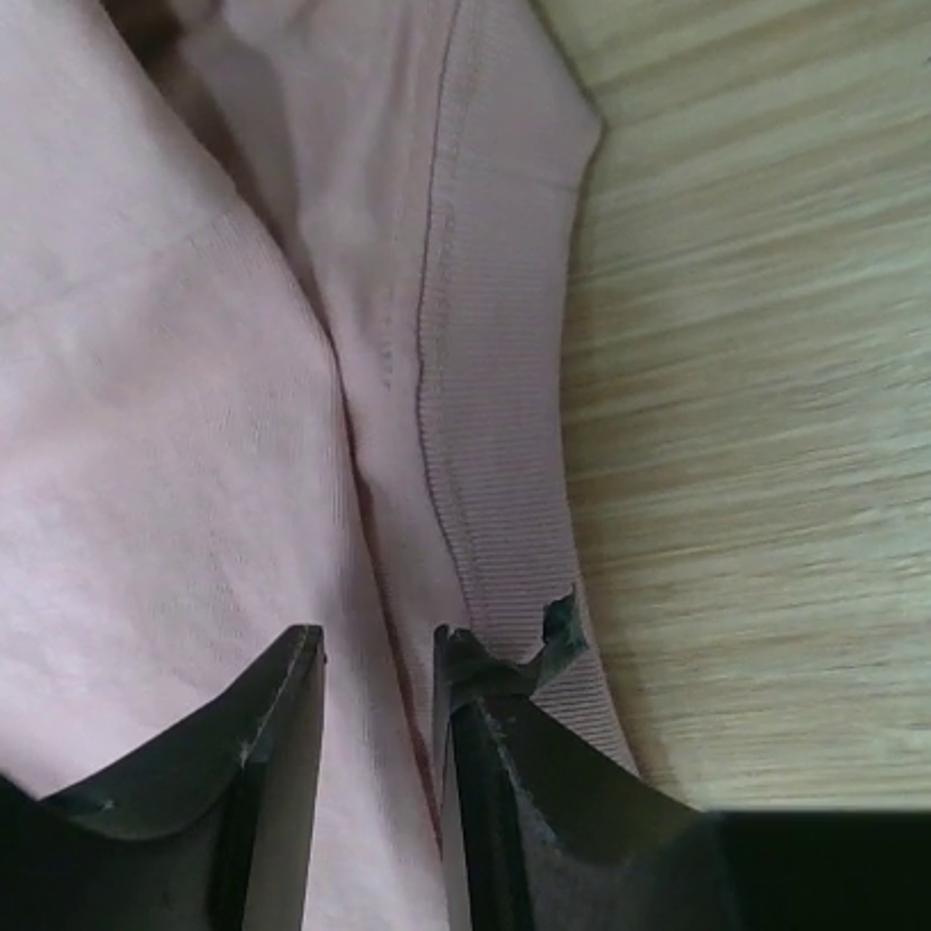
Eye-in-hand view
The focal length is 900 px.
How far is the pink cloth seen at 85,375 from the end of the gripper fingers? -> 72 mm
